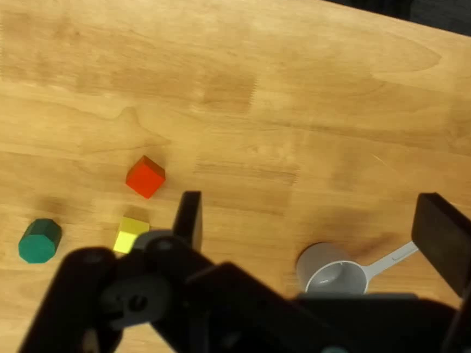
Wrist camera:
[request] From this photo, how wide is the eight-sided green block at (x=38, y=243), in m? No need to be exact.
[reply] Around 0.04 meters, I'd say.
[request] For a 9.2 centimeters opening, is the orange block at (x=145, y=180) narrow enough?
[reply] yes
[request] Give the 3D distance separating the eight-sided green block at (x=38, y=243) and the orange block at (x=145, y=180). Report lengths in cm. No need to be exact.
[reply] Estimated: 13 centimeters.
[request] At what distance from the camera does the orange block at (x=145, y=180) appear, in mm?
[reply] Estimated at 446 millimeters.
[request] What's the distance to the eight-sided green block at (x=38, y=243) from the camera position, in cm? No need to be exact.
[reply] The eight-sided green block at (x=38, y=243) sits about 44 centimeters away.
